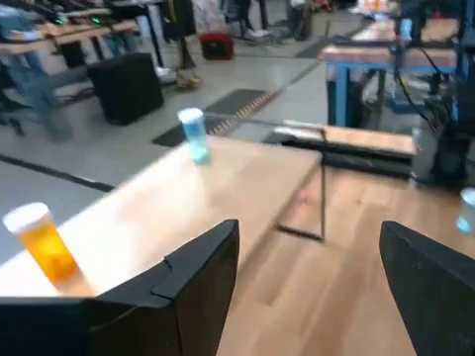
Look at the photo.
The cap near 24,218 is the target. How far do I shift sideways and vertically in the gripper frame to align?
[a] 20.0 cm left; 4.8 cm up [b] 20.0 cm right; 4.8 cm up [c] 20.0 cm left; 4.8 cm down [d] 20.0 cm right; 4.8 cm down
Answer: c
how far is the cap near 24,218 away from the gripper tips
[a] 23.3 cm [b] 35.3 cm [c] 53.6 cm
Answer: a
